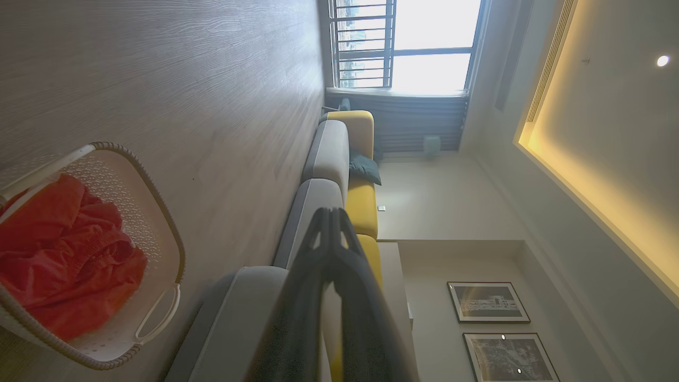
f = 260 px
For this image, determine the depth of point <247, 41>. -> about 114 cm
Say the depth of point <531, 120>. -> about 312 cm
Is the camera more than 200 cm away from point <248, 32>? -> no
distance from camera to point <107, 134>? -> about 50 cm
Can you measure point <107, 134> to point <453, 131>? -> about 424 cm
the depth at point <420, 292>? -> about 264 cm
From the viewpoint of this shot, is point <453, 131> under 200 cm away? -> no
